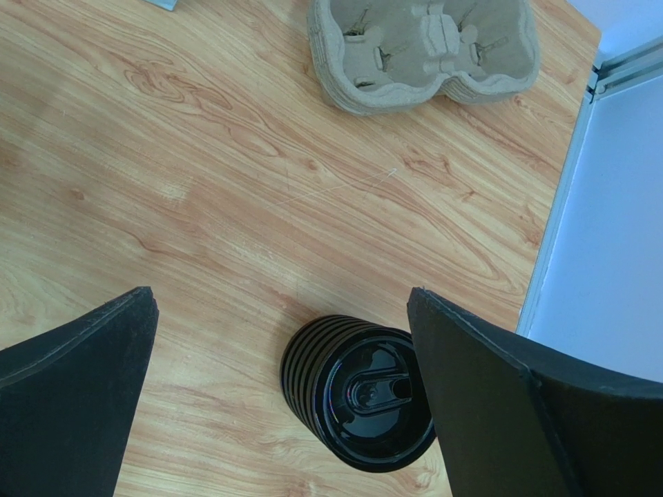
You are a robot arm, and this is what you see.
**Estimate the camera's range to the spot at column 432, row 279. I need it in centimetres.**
42.3 cm.

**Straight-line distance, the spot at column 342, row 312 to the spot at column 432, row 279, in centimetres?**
Straight line: 9.8 cm.

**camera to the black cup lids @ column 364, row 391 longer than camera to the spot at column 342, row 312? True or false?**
False.

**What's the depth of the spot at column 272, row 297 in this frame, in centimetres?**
It's roughly 35.2 cm from the lens.

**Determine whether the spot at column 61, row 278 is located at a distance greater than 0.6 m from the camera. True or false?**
False.

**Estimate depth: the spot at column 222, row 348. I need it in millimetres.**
Depth: 331 mm.

